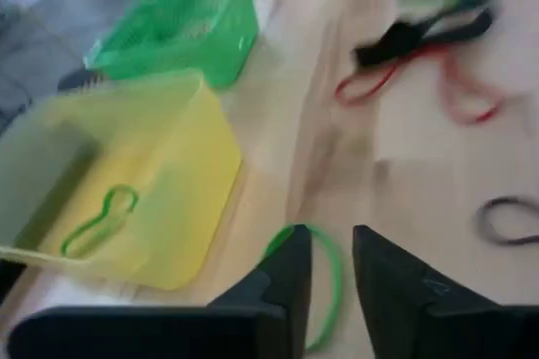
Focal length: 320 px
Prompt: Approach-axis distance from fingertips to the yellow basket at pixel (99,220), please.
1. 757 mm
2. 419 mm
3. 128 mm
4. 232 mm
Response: 3. 128 mm

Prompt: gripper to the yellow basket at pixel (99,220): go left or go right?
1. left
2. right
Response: 1. left

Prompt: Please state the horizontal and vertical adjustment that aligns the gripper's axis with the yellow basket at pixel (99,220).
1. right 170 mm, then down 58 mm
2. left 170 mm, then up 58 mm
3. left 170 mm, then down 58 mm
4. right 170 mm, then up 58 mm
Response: 3. left 170 mm, then down 58 mm

